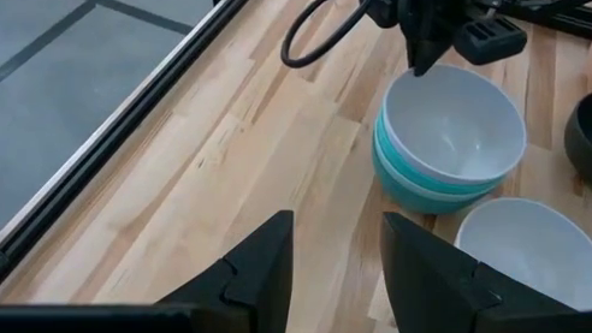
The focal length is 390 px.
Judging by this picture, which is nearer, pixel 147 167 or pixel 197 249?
pixel 197 249

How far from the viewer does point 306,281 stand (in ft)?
1.397

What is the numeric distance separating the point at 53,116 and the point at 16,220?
1.422 metres

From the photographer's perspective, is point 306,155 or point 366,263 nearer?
point 366,263

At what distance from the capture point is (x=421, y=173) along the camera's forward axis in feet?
1.283

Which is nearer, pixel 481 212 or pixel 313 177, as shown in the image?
pixel 481 212

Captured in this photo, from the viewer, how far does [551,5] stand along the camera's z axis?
682 mm

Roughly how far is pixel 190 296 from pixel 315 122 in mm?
499

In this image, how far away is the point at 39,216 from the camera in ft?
1.445

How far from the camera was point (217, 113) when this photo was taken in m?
0.551

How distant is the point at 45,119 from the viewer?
5.356 ft

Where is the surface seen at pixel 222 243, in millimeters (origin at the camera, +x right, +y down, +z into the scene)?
(-83, 87, 446)

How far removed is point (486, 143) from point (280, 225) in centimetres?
41.2

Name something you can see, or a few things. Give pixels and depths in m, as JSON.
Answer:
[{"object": "white bowl", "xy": [457, 135], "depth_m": 0.468}]

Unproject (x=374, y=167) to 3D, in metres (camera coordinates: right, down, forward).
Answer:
(0.094, 0.001, 0.463)

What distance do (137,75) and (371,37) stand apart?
1.441m

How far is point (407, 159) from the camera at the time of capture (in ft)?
1.294

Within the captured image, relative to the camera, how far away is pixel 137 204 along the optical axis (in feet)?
1.534
